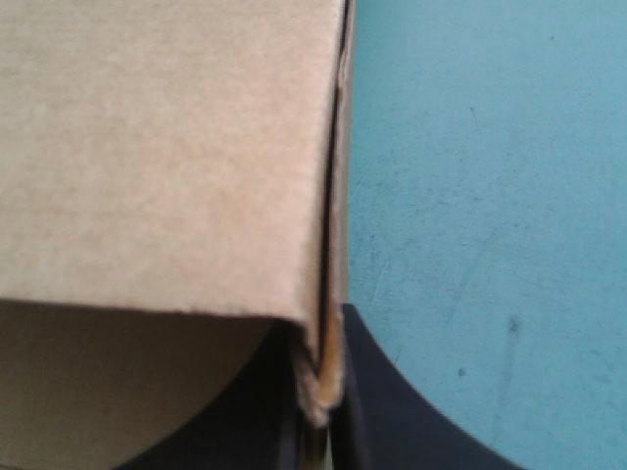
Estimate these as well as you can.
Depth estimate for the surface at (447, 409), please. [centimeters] 23.6 cm.
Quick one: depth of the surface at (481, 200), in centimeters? 28.9 cm.
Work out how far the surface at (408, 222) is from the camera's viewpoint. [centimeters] 28.6 cm.
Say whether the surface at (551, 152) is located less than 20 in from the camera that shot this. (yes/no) Yes.
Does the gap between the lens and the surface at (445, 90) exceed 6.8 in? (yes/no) Yes.
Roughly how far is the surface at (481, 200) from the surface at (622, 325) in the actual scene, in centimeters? 9.5 cm.
